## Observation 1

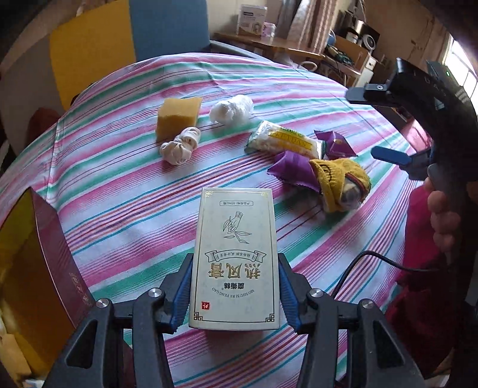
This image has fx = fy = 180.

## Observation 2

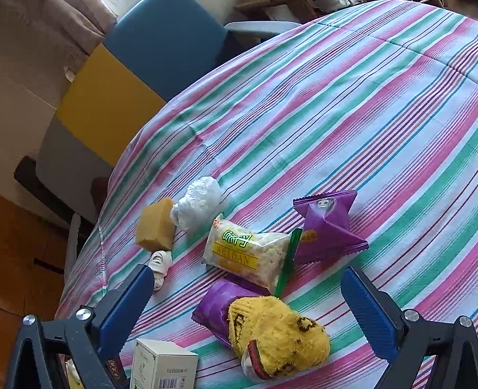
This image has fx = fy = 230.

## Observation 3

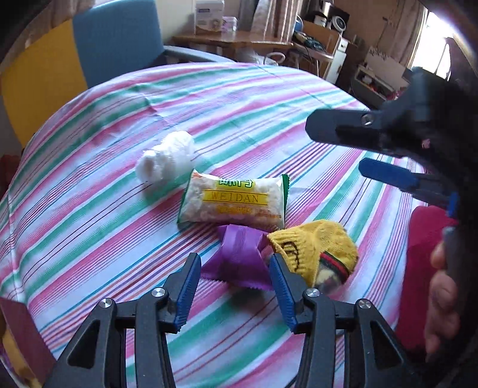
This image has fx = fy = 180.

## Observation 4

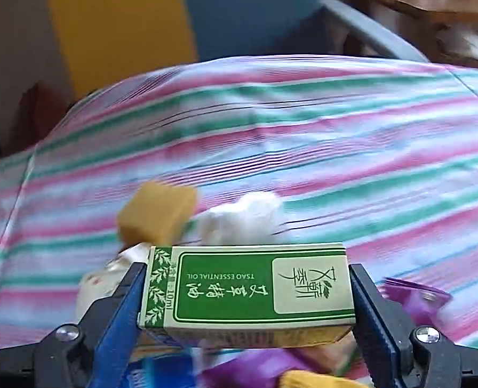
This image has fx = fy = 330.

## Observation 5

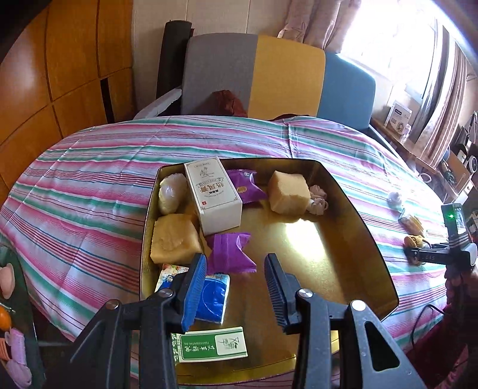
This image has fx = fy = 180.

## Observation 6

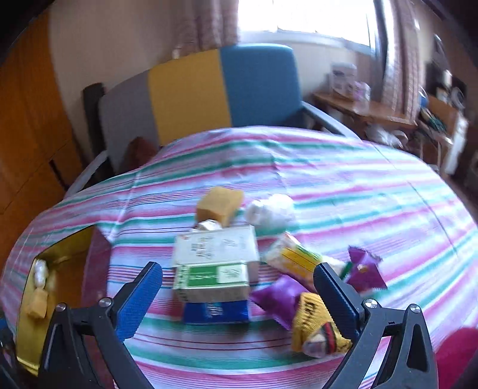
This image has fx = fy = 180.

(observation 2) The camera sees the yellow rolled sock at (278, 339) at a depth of 113 millimeters.
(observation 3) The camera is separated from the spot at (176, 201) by 186 millimeters.
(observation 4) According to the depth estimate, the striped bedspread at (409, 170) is 307 millimeters from the camera.
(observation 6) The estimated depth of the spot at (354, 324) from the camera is 55 millimeters.
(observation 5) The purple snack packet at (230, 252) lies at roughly 188 millimeters from the camera.
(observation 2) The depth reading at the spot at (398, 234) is 139 millimeters.
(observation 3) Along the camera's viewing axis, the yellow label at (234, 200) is 165 millimeters out.
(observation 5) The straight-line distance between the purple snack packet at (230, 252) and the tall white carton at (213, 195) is 70 millimeters.
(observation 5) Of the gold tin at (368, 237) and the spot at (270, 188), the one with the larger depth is the spot at (270, 188).
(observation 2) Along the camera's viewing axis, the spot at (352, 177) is 187 millimeters out.
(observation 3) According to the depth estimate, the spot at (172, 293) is 74 millimeters from the camera.
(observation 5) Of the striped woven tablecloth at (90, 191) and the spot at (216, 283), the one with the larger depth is the striped woven tablecloth at (90, 191).
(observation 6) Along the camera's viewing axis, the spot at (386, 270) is 184 millimeters out.
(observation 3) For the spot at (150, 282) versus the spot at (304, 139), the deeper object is the spot at (304, 139).
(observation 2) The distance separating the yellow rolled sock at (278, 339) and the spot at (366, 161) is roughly 167 millimeters.
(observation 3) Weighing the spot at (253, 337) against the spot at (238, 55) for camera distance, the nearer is the spot at (253, 337).
